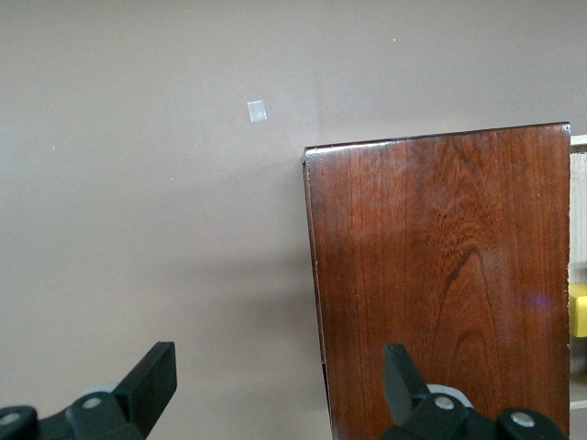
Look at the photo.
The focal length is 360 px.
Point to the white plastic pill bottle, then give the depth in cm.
white plastic pill bottle not visible
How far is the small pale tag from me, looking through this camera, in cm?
53.0
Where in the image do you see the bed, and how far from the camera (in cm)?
bed not found
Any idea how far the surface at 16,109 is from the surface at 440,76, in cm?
63.5
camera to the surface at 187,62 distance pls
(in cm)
51.9
